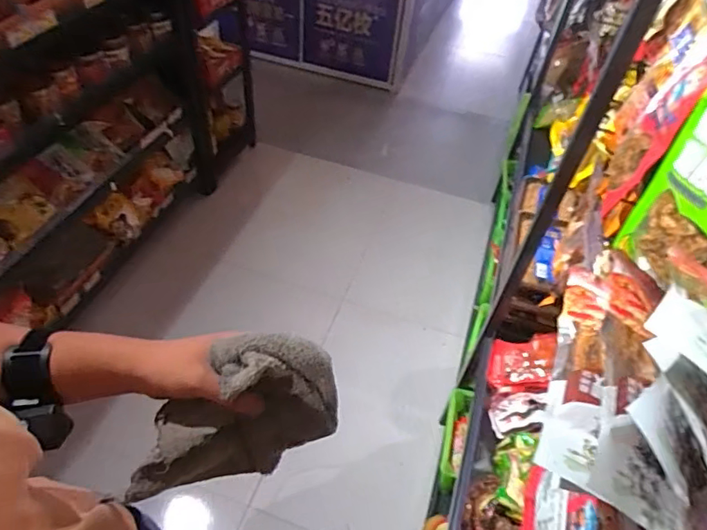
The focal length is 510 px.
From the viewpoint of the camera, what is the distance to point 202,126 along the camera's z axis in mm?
2403

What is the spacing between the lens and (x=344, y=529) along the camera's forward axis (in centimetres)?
145.0

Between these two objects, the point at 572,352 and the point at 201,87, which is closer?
the point at 572,352

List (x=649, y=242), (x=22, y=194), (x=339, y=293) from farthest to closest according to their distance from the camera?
(x=339, y=293) > (x=22, y=194) > (x=649, y=242)

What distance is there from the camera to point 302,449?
1.581 m

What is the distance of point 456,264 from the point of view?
2199mm

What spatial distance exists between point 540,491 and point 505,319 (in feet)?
1.788

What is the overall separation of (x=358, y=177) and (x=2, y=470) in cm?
242.6

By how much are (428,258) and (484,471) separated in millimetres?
1278

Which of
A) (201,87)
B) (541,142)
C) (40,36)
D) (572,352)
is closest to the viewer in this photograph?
(572,352)

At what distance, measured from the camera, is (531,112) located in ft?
6.896

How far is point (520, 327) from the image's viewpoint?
125.7 centimetres

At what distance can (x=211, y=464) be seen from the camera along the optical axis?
1.587 ft

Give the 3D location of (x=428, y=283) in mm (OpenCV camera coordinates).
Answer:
(315, 80, 2136)

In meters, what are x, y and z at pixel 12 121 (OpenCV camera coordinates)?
(-0.952, -0.402, 1.416)

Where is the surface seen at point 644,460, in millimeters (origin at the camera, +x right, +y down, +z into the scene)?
(260, 174, 452)

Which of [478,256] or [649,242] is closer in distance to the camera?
[649,242]

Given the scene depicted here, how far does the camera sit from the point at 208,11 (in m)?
2.077

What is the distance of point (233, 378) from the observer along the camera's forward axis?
0.419 metres

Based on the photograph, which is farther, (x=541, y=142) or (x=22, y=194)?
(x=541, y=142)

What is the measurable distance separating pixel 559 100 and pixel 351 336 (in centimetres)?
120.3

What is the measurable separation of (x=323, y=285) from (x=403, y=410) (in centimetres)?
66.2

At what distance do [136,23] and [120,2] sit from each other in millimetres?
73
